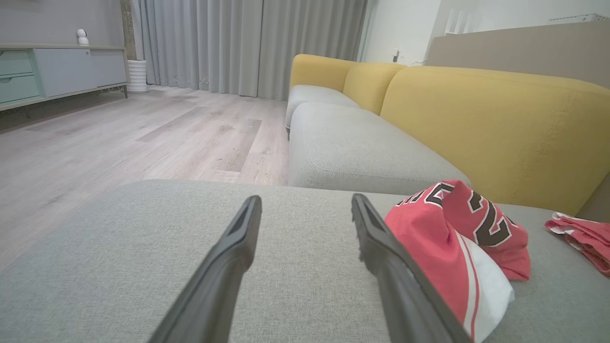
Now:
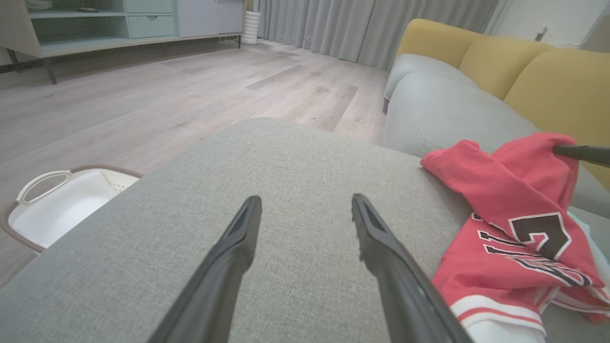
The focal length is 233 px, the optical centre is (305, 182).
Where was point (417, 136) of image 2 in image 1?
[309, 163]
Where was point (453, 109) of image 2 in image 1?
[337, 132]
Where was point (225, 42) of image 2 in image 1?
[109, 93]
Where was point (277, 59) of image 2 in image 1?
[172, 104]
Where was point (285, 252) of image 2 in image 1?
out of view
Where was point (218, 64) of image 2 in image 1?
[101, 119]
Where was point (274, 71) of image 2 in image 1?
[170, 117]
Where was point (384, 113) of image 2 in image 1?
[288, 141]
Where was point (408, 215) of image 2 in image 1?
[286, 260]
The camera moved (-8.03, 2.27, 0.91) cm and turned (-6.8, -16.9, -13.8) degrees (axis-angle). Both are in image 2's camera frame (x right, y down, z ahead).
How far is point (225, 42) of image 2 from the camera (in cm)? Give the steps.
Same point in image 1: (109, 93)
Lens distortion: too large to triangulate
Depth ~ 288.3 cm
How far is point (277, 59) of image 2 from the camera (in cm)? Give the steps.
Same point in image 1: (172, 104)
Lens distortion: small
With the camera's turn undone = (172, 104) rotated by (6.8, 16.9, 13.8) degrees = (271, 61)
Parallax in x = 271 - 277 = -6 px, too small to triangulate
Depth ~ 258.8 cm
